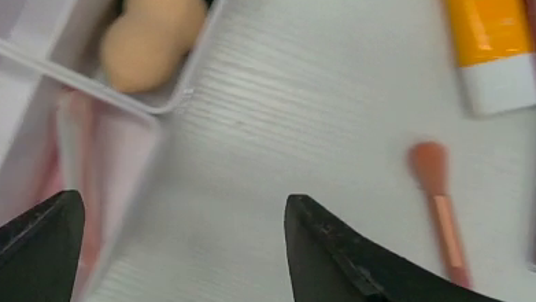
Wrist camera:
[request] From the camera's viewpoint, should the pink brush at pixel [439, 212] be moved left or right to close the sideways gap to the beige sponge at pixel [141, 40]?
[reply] Left.
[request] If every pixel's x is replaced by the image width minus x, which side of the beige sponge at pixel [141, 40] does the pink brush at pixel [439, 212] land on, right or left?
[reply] Left.
